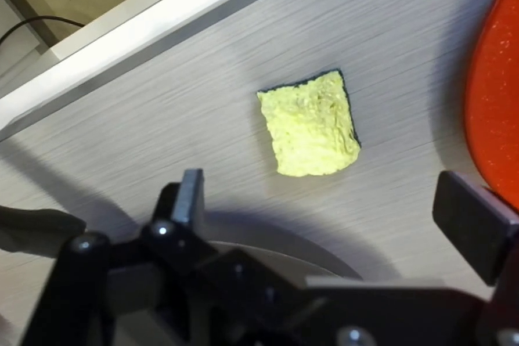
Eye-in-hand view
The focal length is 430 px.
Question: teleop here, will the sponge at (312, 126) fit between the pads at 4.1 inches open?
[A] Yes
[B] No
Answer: [A] Yes

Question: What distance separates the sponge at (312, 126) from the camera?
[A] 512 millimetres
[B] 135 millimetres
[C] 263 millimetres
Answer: [C] 263 millimetres

